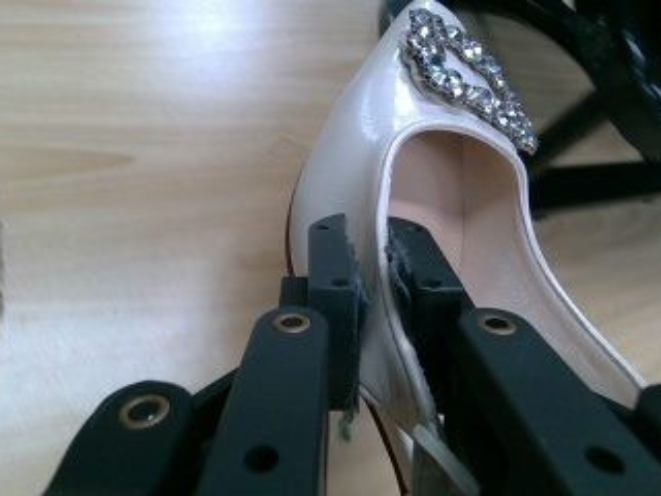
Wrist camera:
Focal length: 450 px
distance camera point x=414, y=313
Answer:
Point x=414, y=313 sits 8.5 centimeters from the camera.
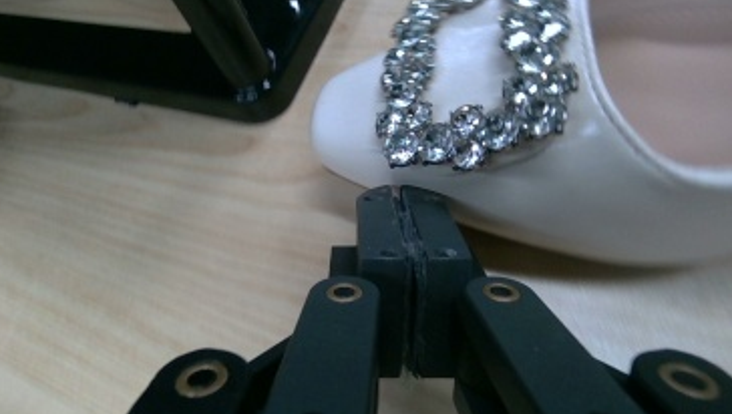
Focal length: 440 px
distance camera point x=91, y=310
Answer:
Point x=91, y=310 sits 13.6 centimeters from the camera.
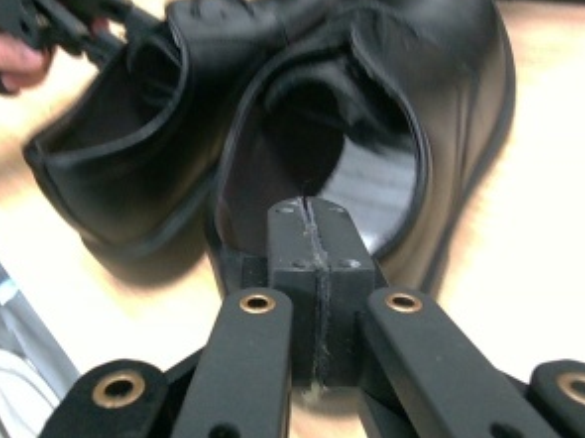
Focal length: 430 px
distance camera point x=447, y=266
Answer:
Point x=447, y=266 sits 20.9 centimeters from the camera.
